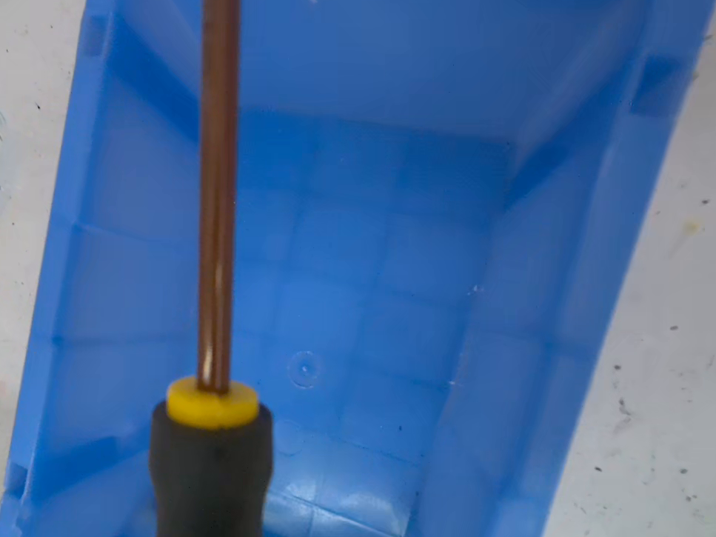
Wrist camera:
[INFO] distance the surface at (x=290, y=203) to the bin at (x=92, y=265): 115 mm.
